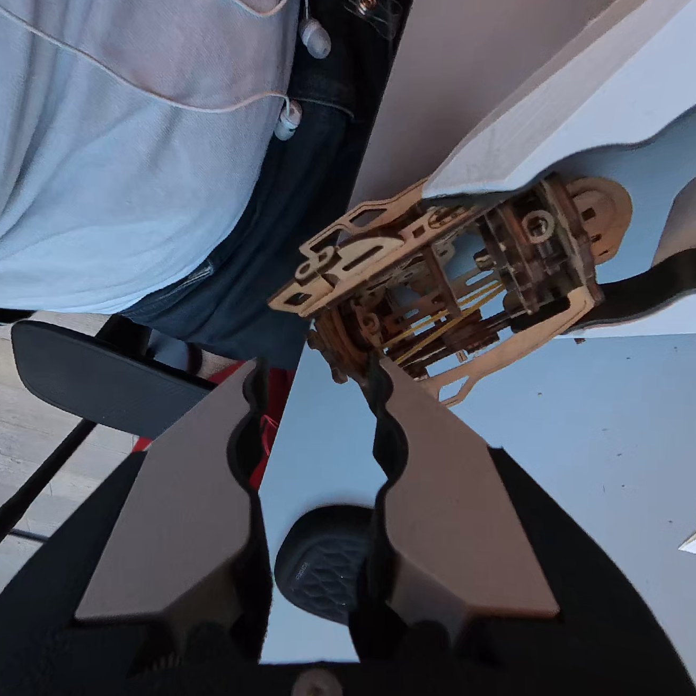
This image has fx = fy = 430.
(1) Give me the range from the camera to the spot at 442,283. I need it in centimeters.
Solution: 12.4 centimeters
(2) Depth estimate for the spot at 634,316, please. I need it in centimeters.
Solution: 12.6 centimeters
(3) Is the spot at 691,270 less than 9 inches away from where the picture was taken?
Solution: Yes
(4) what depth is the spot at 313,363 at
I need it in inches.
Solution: 8.9 inches
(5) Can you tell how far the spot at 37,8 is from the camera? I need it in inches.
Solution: 5.6 inches
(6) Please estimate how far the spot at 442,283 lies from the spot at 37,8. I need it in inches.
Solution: 6.0 inches
